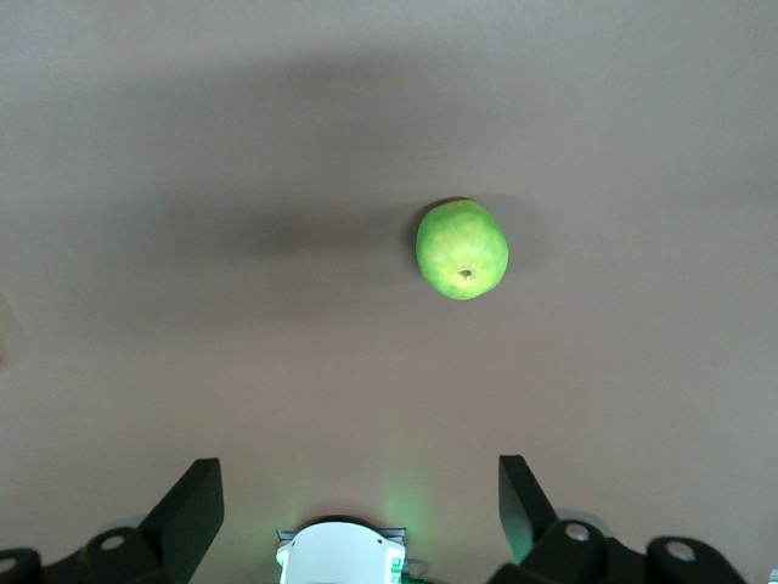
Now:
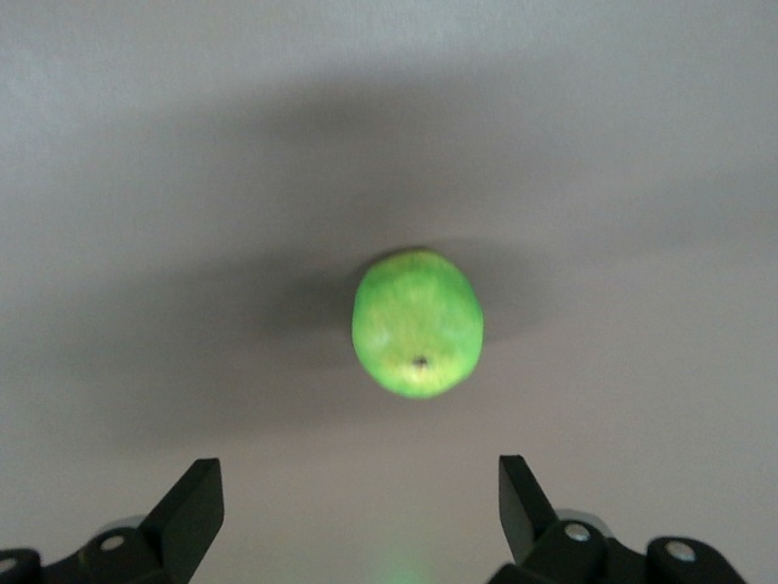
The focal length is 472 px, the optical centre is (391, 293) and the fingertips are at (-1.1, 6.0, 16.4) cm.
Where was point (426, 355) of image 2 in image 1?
[471, 269]
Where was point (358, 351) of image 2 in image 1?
[423, 263]
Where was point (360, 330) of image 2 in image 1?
[427, 248]
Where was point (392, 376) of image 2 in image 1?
[445, 281]
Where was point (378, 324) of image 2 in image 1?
[442, 244]
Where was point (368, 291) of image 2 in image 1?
[434, 223]
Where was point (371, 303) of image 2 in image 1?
[437, 230]
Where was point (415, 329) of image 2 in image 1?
[467, 249]
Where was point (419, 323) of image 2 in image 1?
[471, 246]
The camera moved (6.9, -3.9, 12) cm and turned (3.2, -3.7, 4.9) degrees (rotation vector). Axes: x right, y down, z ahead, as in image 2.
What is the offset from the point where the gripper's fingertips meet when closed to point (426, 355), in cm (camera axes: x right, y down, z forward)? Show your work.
Same point in image 1: (471, 269)
Lens distortion: small
Without the rotation = (471, 269) rotated by (-3.2, 3.7, -4.9) degrees = (501, 287)
Parallax in x = 501 − 426 = 75 px
Pixels from centre = 501 − 391 = 110 px
Depth = (focal length × move right − pixels from centre × move ahead) / parallax = (472 × 6.9 − 110 × 12) / 75 = (3256.8 − 1320) / 75 = 1936.8 / 75 = 25.8 cm
Right of the camera = (x − centre x) × depth / focal length = (426 − 391) × 25.8 / 472 = 1.9 cm
Down from the camera = (y − centre y) × depth / focal length = (355 − 293) × 25.8 / 472 = 3.4 cm
From the fingertips = (right, down, depth) − fingertips = (1.9, 3.4, 25.8) − (-1.1, 6.0, 16.4) = (3.0, -2.6, 9.4) cm
If I closed now, would that point be between the fingertips? no
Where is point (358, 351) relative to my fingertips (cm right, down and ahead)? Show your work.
Same point in image 1: (423, 263)
Lens distortion: small
Without the rotation = (423, 263) rotated by (-3.2, 3.7, -4.9) degrees = (452, 285)
Parallax in x = 452 − 358 = 94 px
Pixels from centre = 452 − 391 = 61 px
Depth = (focal length × move right − pixels from centre × move ahead) / parallax = (472 × 6.9 − 61 × 12) / 94 = (3256.8 − 732) / 94 = 2524.8 / 94 = 26.9 cm
Right of the camera = (x − centre x) × depth / focal length = (358 − 391) × 26.9 / 472 = -1.9 cm
Down from the camera = (y − centre y) × depth / focal length = (351 − 293) × 26.9 / 472 = 3.3 cm
From the fingertips = (right, down, depth) − fingertips = (-1.9, 3.3, 26.9) − (-1.1, 6.0, 16.4) = (-0.8, -2.7, 10.5) cm
If I closed now, would that point be between the fingertips? no
